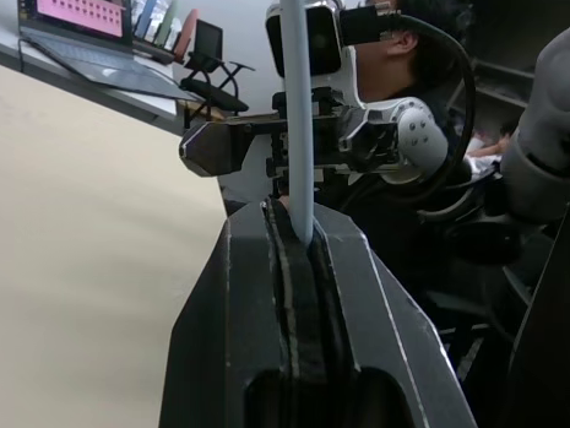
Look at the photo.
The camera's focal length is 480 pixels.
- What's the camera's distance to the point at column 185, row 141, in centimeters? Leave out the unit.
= 25.7
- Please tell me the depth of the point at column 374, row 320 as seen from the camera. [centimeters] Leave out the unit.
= 6.3
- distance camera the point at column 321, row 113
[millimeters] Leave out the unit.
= 284
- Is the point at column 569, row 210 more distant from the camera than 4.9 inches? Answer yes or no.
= Yes.
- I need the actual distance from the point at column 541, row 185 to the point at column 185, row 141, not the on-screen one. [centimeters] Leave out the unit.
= 27.9
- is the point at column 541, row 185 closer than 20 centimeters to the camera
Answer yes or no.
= No.
